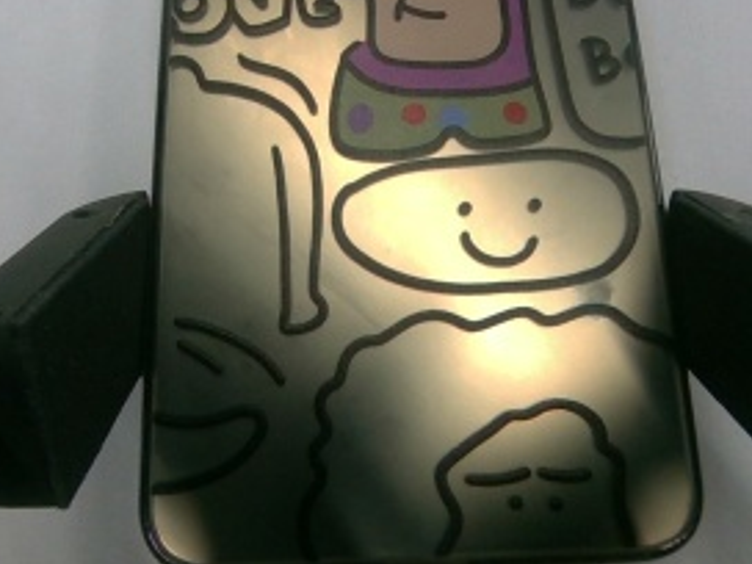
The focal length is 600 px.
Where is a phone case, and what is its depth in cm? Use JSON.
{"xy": [418, 410], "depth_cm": 7.7}
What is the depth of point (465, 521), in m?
0.074
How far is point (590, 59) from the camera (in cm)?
9.7
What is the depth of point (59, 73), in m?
0.109
